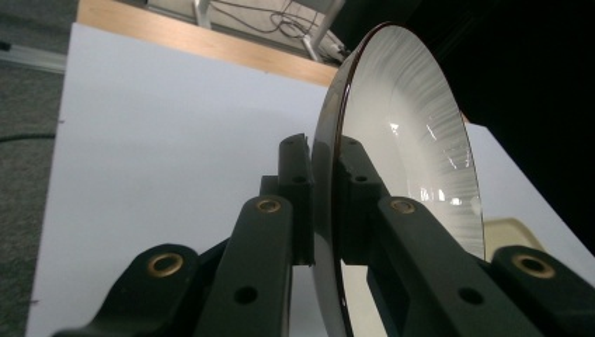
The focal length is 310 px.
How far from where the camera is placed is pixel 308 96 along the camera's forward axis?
1.334ft

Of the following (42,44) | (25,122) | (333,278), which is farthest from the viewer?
(42,44)

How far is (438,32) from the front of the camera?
1.482m

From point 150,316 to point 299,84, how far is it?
1.291 feet

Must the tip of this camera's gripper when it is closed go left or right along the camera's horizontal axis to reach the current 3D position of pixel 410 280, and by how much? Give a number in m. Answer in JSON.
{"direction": "right", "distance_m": 0.017}

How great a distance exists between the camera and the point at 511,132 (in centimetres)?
119.7

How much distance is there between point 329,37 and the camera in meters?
2.346

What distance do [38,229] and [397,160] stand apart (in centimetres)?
88.6

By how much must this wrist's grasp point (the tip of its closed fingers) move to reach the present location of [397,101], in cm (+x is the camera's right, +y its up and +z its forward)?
(6.2, 4.0, 9.6)

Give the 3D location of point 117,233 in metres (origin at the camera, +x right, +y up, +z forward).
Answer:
(-0.113, -0.041, 0.189)

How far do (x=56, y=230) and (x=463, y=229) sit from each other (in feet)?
0.850

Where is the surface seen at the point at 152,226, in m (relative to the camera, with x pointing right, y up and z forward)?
(-0.097, -0.038, 0.201)

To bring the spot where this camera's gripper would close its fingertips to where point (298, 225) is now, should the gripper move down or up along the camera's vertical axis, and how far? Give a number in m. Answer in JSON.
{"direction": "down", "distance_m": 0.021}

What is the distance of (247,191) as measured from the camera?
0.840 feet

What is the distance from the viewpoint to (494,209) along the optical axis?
0.481m

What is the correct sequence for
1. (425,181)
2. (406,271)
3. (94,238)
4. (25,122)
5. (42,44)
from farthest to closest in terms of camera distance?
(42,44)
(25,122)
(425,181)
(94,238)
(406,271)

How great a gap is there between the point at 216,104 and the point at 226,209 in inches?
4.83

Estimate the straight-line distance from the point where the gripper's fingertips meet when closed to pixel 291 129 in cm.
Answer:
23.7

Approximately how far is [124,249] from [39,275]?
0.040m

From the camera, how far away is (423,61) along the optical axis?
19.8 centimetres

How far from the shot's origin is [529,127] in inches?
44.98

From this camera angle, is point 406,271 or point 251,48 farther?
point 251,48

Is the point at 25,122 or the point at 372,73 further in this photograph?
the point at 25,122

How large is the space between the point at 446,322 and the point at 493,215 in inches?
19.85

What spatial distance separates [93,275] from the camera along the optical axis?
0.170 meters

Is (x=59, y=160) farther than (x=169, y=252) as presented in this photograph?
Yes

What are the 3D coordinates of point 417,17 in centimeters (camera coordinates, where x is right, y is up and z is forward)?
(63.5, 80.2, 160.5)
